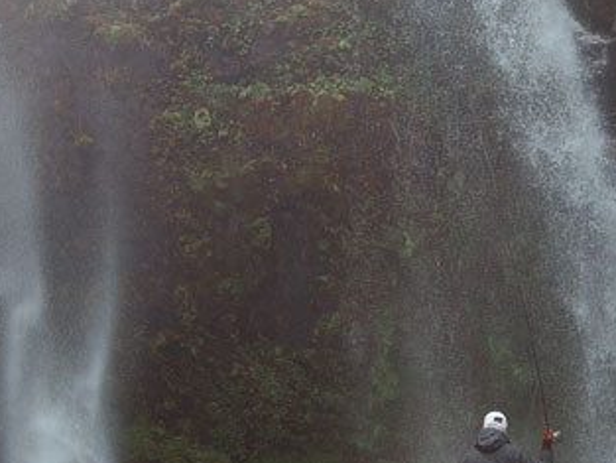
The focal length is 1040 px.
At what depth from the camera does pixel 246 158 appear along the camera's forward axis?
48.5ft

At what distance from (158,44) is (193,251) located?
3.18 metres

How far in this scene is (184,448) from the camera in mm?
14420

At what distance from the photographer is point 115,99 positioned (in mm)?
15146

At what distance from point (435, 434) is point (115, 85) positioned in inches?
254

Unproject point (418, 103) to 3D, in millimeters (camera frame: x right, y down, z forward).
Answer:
(1475, -1821, 15230)

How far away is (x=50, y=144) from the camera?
15113 mm

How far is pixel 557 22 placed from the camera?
15800 millimetres

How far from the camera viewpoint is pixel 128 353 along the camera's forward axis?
14.6m

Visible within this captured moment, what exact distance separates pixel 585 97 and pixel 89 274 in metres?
7.30

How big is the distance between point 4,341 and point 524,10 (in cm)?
891

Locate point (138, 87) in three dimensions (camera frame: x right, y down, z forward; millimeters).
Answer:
(-2482, -2114, 15171)

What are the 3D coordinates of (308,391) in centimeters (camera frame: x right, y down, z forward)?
(-8, 210, 1450)

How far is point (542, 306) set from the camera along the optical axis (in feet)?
47.9

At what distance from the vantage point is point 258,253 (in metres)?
14.6

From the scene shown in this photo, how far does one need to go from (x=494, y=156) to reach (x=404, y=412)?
367 cm

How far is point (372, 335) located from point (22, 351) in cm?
490

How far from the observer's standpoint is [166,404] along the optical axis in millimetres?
14503
